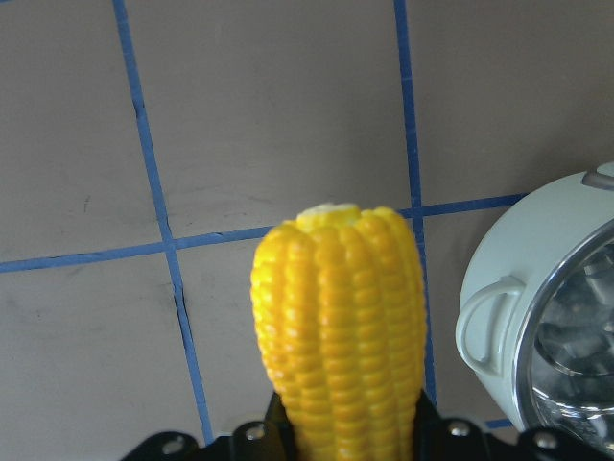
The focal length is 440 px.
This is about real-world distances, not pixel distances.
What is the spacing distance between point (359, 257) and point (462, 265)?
0.351 meters

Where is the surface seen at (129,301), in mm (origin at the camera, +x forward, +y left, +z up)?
(441, 180, -71)

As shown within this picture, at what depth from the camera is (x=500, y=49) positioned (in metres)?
0.387

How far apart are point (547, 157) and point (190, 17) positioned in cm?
34.2

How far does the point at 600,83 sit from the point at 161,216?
0.417 m

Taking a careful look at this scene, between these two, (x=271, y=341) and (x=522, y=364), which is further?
(x=522, y=364)

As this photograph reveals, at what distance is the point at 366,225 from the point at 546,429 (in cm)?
6.6

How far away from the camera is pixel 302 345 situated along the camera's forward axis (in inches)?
4.36

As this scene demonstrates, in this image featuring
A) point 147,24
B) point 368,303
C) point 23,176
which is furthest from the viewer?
point 23,176

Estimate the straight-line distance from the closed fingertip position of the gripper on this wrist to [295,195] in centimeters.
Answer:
27.3

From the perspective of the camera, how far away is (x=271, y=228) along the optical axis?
42.4 cm

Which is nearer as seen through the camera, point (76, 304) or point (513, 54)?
point (513, 54)

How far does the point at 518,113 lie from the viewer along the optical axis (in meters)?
0.399

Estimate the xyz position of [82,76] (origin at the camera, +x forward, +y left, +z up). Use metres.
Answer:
(0.394, 0.204, 0.137)

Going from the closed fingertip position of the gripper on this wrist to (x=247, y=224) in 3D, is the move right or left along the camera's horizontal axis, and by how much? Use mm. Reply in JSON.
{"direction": "left", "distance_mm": 72}

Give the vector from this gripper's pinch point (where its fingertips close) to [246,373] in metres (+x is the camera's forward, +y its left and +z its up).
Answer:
(0.298, 0.079, -0.089)

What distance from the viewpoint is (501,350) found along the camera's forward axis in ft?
1.036

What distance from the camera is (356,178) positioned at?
413 millimetres

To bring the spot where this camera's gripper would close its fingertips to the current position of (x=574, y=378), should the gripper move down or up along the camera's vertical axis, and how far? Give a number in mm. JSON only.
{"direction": "down", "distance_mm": 71}

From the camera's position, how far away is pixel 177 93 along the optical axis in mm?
397

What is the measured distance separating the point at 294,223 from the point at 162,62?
334 mm

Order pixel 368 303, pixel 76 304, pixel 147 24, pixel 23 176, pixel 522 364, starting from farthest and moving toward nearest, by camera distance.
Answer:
pixel 76 304 > pixel 23 176 > pixel 147 24 > pixel 522 364 > pixel 368 303

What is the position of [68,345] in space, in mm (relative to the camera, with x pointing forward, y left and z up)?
(453, 248, -118)

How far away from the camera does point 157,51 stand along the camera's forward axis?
389mm

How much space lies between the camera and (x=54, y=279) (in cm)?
43.7

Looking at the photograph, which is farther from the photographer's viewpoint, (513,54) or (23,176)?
(23,176)

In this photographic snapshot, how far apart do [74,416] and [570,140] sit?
1.862 feet
